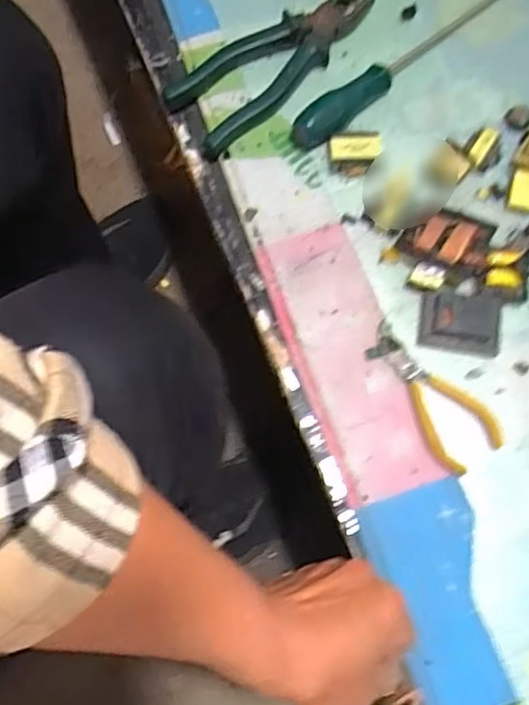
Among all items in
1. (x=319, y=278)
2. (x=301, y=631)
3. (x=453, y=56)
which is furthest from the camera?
(x=453, y=56)

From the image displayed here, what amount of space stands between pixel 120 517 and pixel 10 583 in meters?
0.044

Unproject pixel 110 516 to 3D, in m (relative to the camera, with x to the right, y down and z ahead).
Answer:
(-0.057, 0.061, 0.230)

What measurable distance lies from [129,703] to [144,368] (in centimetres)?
49.7

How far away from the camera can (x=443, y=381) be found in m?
0.446

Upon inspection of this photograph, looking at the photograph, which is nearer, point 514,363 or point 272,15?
point 514,363

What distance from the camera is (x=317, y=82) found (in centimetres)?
51.5

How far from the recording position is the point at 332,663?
0.323 m

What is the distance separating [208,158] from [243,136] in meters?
0.033

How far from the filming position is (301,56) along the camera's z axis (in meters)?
0.506

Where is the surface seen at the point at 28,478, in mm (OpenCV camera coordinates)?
(-73, 39, 191)

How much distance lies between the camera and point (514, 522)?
1.379 ft

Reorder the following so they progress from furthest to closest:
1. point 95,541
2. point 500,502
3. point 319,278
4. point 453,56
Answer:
point 453,56 → point 319,278 → point 500,502 → point 95,541

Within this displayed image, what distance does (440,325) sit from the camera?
0.441 meters

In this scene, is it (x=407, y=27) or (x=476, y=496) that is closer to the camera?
(x=476, y=496)

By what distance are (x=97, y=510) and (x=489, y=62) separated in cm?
49.6

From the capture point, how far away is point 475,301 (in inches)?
17.86

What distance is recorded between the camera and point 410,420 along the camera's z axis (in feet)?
1.450

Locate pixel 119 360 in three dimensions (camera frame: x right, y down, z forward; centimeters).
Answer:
(-6.9, 0.4, 29.2)

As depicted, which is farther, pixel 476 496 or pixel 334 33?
pixel 334 33

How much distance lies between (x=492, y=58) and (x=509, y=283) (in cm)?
21.1

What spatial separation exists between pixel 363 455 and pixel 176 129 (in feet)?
1.004

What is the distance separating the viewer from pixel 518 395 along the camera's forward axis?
1.461 ft
